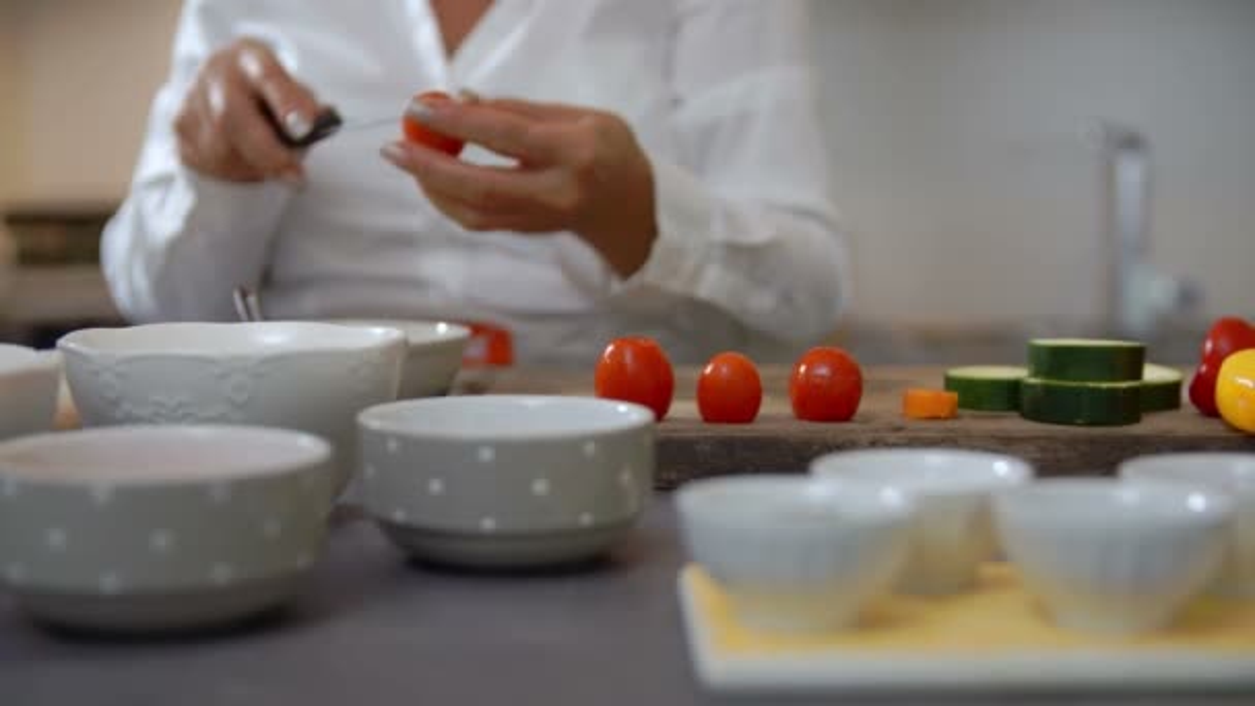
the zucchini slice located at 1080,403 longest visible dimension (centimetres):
5.4
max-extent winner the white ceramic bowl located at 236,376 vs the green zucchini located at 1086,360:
white ceramic bowl
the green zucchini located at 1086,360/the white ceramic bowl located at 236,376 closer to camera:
white ceramic bowl
